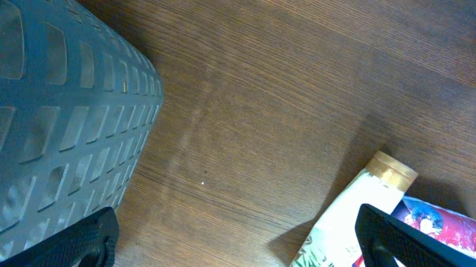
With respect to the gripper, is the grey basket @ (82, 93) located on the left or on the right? left
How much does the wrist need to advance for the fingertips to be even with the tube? about 5.7 inches
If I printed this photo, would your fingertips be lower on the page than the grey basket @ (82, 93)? yes
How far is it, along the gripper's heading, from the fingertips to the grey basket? about 2.0 inches
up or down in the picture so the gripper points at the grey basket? up
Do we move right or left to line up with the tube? right
